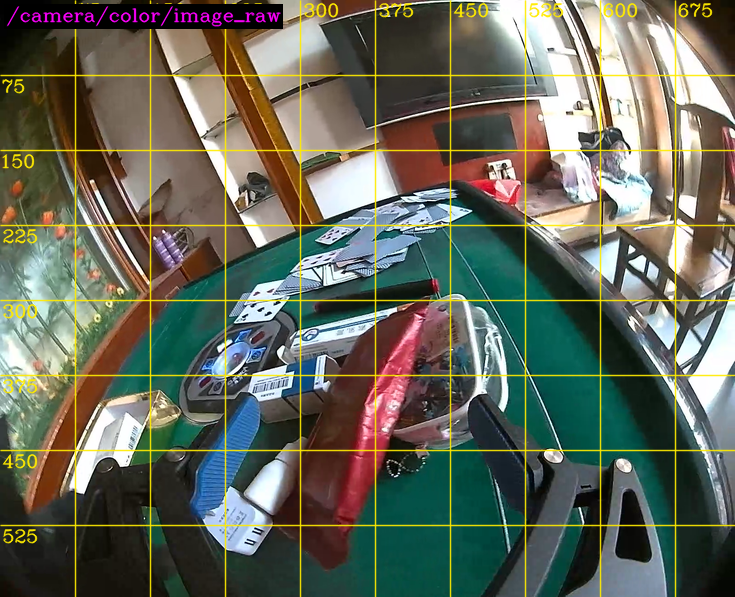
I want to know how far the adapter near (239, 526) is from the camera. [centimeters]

13.5 cm or so.

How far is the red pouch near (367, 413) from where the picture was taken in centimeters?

The camera is 14.6 cm from the red pouch near (367, 413).

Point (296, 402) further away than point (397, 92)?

No.

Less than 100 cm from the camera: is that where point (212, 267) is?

No.

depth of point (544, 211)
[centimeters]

Around 116.8 cm.

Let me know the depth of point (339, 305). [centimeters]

Roughly 33.1 cm.

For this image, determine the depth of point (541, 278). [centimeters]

Approximately 24.8 cm.

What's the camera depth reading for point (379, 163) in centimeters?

I'd estimate 144.2 cm.

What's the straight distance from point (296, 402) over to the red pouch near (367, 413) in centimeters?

About 8.7 cm, straight-line.

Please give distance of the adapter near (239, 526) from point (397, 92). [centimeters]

I'd say 161.6 cm.

